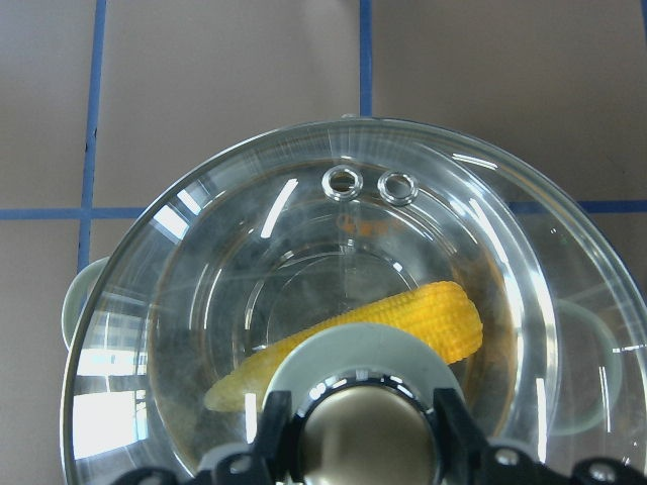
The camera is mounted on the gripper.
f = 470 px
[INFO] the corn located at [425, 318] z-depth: 9.4 inches.
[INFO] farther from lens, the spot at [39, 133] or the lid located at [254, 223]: The spot at [39, 133].
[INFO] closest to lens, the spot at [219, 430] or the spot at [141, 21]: The spot at [219, 430].
